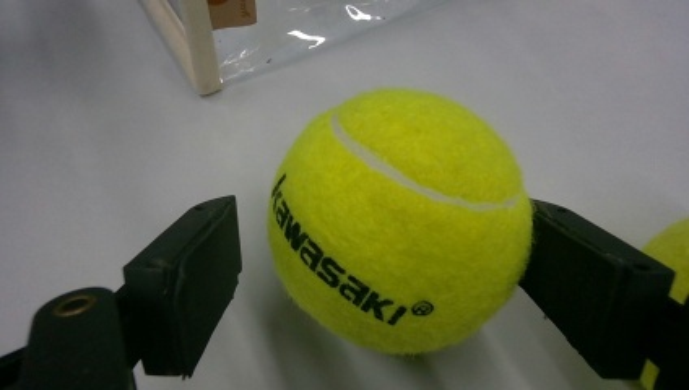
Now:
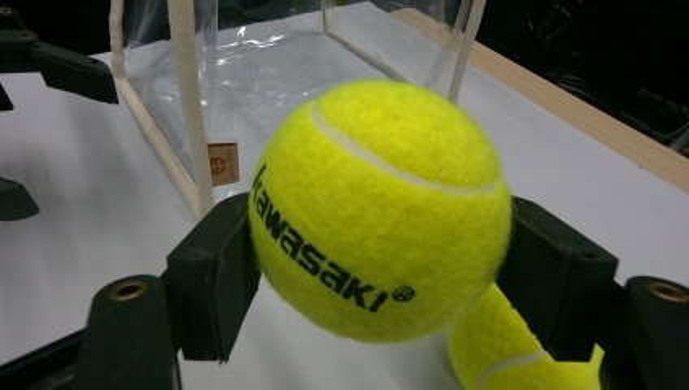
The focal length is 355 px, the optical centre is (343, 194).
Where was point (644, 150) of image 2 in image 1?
out of view
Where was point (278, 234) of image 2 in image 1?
on the gripper
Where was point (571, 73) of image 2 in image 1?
out of view
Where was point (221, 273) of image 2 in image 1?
on the gripper
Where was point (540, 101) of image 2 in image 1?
out of view
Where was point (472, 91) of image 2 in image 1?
out of view
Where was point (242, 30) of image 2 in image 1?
out of view
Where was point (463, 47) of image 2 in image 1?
out of view
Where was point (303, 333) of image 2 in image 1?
hidden
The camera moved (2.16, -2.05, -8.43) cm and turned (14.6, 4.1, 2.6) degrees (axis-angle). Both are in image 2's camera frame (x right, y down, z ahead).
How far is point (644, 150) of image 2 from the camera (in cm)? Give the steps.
In image 1: out of view, so can't triangulate
Depth ≈ 36.7 cm
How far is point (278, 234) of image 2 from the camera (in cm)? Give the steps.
In image 1: it moves with the camera, so can't triangulate
Depth ≈ 7.1 cm
